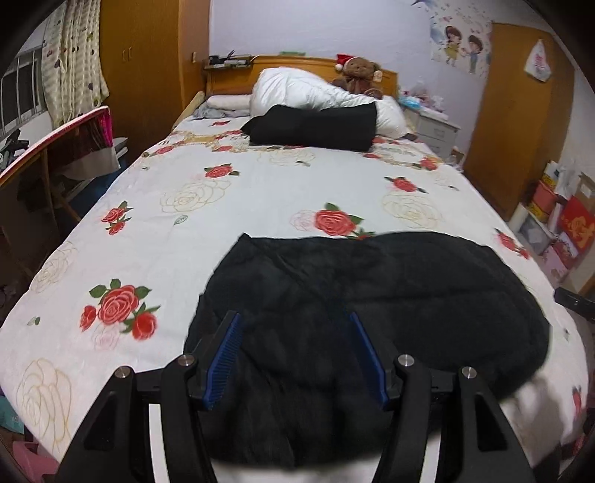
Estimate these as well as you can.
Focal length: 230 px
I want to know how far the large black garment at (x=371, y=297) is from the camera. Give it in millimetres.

194

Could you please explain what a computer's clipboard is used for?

It temporarily holds copied or cut content so that it can be pasted elsewhere.

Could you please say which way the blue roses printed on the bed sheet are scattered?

The printed roses are red and cream, not blue.

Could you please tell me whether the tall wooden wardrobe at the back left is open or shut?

It looks shut.

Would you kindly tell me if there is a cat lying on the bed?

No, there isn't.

